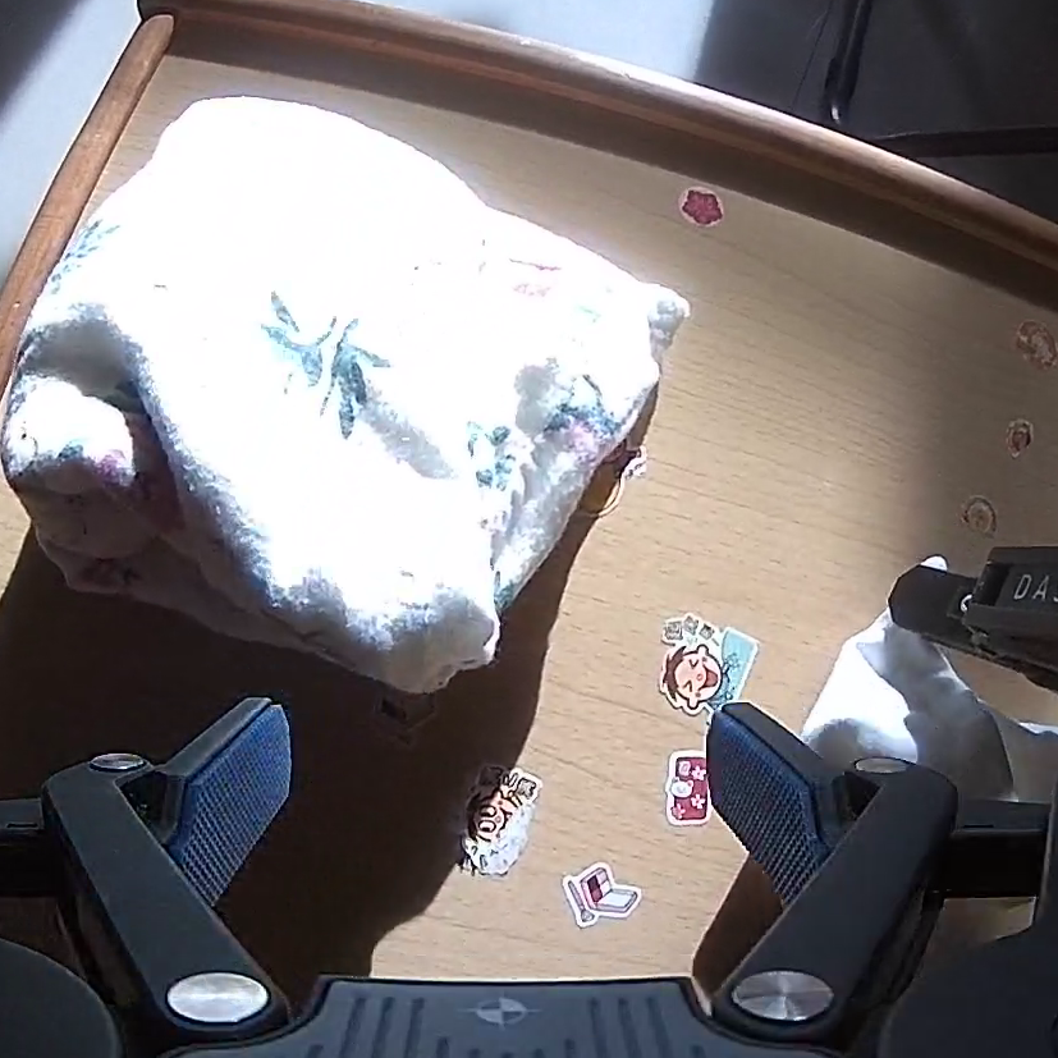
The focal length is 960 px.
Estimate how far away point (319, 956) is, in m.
0.240
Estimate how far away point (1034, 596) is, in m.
0.190
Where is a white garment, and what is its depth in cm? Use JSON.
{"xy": [314, 398], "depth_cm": 22.3}
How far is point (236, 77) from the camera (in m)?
0.305
